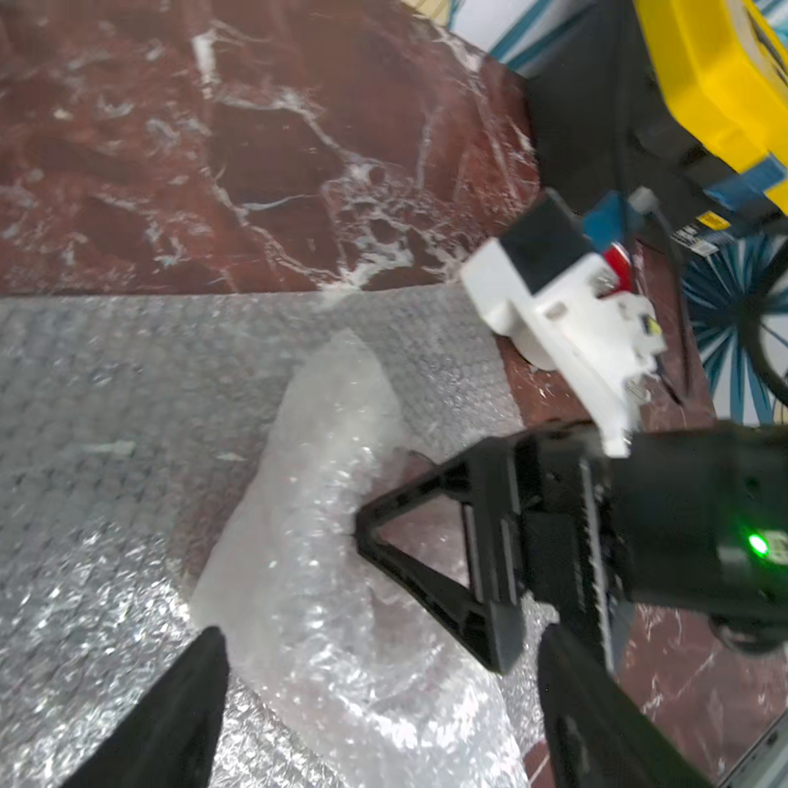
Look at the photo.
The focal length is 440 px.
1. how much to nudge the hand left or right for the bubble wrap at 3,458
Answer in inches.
6.2 inches left.
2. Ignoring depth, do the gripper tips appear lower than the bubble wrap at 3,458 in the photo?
Yes.
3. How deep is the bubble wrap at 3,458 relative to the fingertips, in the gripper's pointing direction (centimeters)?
9.0 centimeters.
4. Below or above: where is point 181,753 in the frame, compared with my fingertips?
Below.
